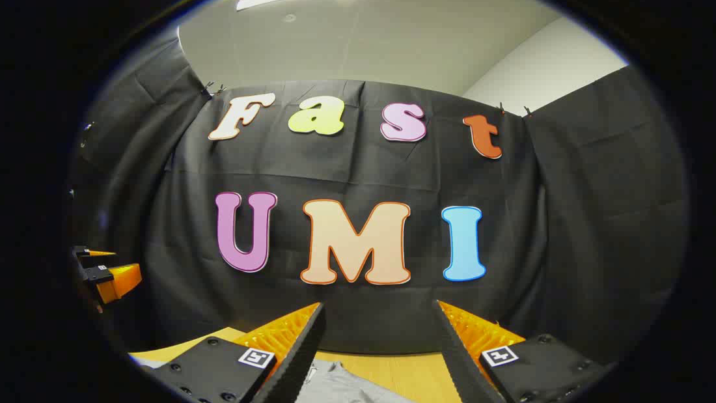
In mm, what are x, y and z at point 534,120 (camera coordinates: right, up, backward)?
(1008, 583, -811)

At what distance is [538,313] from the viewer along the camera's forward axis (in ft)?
1.718

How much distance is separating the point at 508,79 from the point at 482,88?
452 mm

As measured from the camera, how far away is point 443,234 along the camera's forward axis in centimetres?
69.3

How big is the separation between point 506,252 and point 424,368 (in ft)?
1.930

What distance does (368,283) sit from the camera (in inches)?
24.82

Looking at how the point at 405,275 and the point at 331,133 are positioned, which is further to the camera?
the point at 331,133

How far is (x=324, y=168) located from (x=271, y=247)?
0.363m

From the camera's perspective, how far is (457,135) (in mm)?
861

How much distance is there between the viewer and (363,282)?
2.074ft

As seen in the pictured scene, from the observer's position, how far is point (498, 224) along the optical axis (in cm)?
69.9

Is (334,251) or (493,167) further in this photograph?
(493,167)

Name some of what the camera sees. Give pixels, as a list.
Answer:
- table (418,373)

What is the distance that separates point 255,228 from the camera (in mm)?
646

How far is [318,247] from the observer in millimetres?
661

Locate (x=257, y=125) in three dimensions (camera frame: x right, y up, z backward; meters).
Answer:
(-0.426, 0.363, -0.749)

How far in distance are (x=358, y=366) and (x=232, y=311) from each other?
51.2cm

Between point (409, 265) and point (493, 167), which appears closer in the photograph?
point (409, 265)
